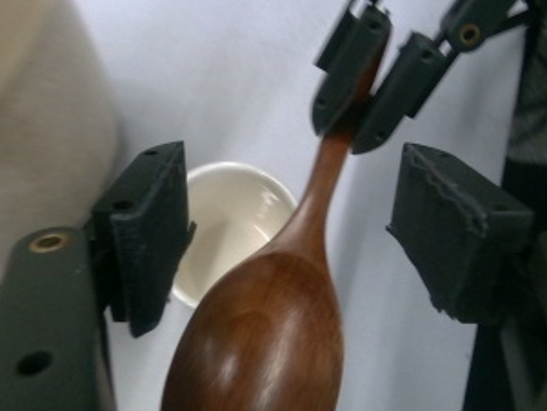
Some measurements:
depth from camera for the surface at (x=495, y=157) Answer: Approximately 25.5 centimeters.
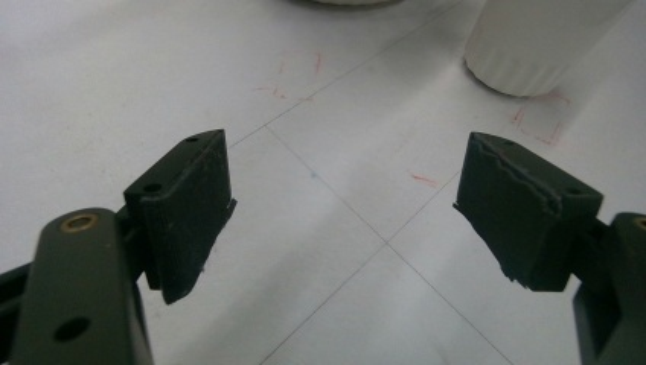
depth from camera for the surface at (x=512, y=125) Answer: Approximately 19.6 centimeters.
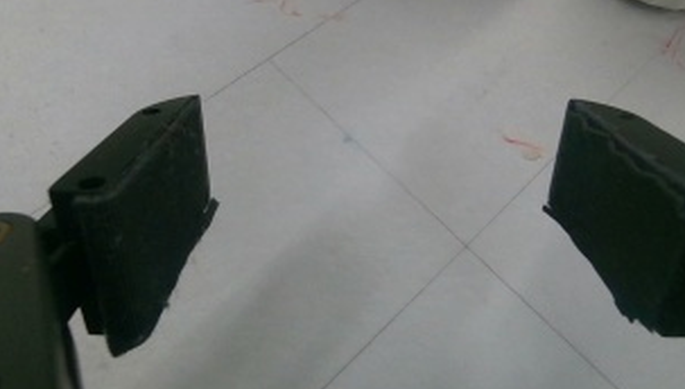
depth from camera for the surface at (x=295, y=148) Answer: Approximately 15.7 centimeters.
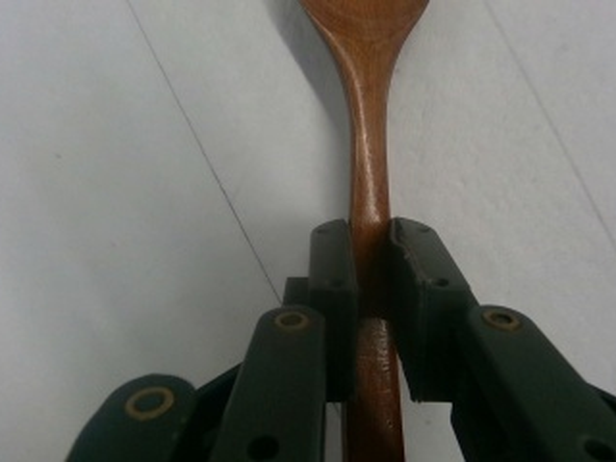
depth from camera for the surface at (x=378, y=366) Answer: Approximately 8.9 centimeters.
